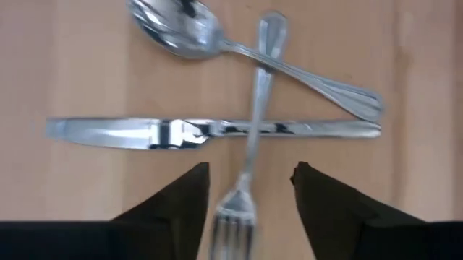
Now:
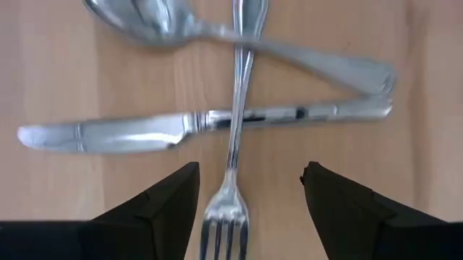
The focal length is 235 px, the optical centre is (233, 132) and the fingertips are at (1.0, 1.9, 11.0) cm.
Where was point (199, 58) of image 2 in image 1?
[223, 71]
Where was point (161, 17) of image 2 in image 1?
[196, 31]
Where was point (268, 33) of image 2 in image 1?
[286, 56]
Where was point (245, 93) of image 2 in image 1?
[262, 106]
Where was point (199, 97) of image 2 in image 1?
[220, 105]
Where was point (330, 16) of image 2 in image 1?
[337, 48]
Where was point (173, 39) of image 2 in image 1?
[202, 51]
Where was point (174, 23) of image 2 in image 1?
[205, 37]
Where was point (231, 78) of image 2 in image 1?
[250, 92]
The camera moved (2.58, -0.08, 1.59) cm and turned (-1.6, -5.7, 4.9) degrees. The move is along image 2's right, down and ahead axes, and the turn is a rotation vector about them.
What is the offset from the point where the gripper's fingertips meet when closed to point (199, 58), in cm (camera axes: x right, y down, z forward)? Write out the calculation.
Same point in image 1: (223, 71)
Lens distortion: small
With the camera's turn undone = (223, 71) rotated by (1.6, 5.7, -4.9) degrees = (241, 64)
Shift in x = 241 − 199 = 42 px
Pixels from centre = 241 − 233 = 8 px
Depth = (focal length × move right − pixels from centre × move ahead) ÷ shift = (235 × 2.58 − 8 × 1.59) ÷ 42 = (606.3 − 12.72) ÷ 42 = 593.58 ÷ 42 = 14.1 cm
Right of the camera = (x − centre x) × depth ÷ focal length = (199 − 233) × 14.1 ÷ 235 = -2.0 cm
Down from the camera = (y − centre y) × depth ÷ focal length = (58 − 132) × 14.1 ÷ 235 = -4.4 cm
Offset = (right, down, depth) − fingertips = (-2.0, -4.4, 14.1) − (1.0, 1.9, 11.0) = (-3.0, -6.3, 3.1) cm
If I closed now, would that point be between the fingertips? no
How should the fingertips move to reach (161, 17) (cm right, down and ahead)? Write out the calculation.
Same point in image 1: (196, 31)
Lens distortion: small
With the camera's turn undone = (196, 31) rotated by (1.6, 5.7, -4.9) degrees = (211, 27)
Shift in x = 211 − 161 = 50 px
Pixels from centre = 211 − 233 = -22 px
Depth = (focal length × move right − pixels from centre × move ahead) ÷ shift = (235 × 2.58 − (-22) × 1.59) ÷ 50 = (606.3 − (-34.98)) ÷ 50 = 641.28 ÷ 50 = 12.8 cm
Right of the camera = (x − centre x) × depth ÷ focal length = (161 − 233) × 12.8 ÷ 235 = -3.9 cm
Down from the camera = (y − centre y) × depth ÷ focal length = (17 − 132) × 12.8 ÷ 235 = -6.3 cm
Offset = (right, down, depth) − fingertips = (-3.9, -6.3, 12.8) − (1.0, 1.9, 11.0) = (-4.9, -8.2, 1.8) cm
If I closed now, would that point be between the fingertips? no
